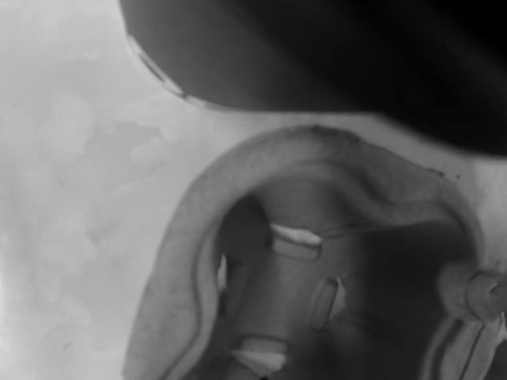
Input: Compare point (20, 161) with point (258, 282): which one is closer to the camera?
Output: point (20, 161)
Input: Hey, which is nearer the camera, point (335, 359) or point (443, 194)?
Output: point (443, 194)
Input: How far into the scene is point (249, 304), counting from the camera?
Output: approx. 5.4 in
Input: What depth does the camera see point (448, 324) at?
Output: approx. 4.6 in
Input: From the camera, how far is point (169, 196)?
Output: approx. 4.9 in
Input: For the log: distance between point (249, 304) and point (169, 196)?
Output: approx. 1.8 in
